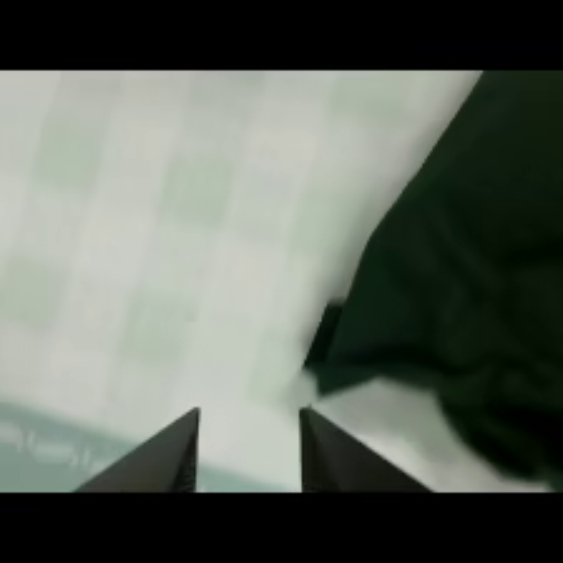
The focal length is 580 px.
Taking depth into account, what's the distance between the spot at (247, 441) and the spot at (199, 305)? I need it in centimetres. 8.4 centimeters
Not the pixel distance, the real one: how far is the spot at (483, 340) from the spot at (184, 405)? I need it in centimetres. 17.1 centimeters
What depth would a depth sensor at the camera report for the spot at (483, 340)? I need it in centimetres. 30.8 centimeters
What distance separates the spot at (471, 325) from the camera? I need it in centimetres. 30.8 centimeters
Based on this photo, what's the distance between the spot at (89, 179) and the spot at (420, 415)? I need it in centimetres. 23.9 centimeters
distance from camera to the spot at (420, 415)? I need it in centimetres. 32.5 centimeters
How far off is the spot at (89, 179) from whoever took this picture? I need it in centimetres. 34.9 centimeters
